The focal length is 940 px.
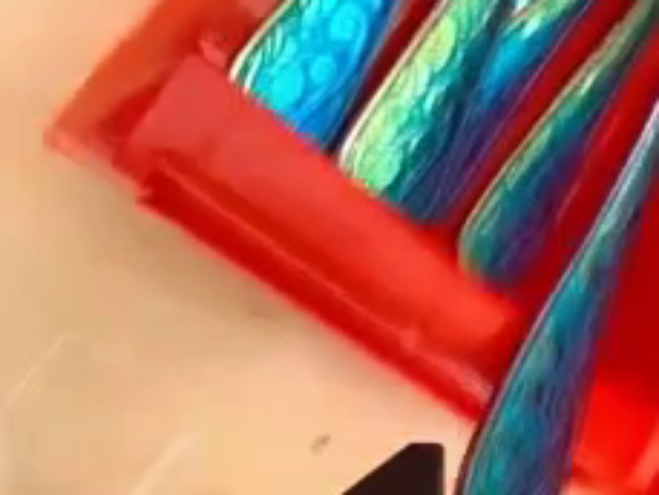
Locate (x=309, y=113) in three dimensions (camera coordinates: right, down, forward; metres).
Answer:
(-0.002, -0.020, 0.148)

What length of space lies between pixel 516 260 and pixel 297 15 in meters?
0.055

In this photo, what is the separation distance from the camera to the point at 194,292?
166mm

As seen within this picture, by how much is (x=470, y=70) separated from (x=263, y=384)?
0.067 metres

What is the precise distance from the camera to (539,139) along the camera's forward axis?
0.534 feet

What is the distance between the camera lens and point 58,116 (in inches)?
6.08

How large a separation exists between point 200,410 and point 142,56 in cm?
6.1

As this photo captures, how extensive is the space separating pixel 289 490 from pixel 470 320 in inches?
2.36

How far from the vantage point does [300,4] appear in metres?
0.149

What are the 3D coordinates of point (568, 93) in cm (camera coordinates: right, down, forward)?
(4.3, -2.7, 16.4)

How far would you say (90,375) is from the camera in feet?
0.531

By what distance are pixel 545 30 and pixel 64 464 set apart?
4.34 inches

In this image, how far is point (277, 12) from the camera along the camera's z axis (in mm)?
148

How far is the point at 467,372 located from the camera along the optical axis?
0.462 ft

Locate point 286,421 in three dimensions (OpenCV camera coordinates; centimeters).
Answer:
(-0.8, 3.3, 17.6)

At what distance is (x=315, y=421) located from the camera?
0.582 ft

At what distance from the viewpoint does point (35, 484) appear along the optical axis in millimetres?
161
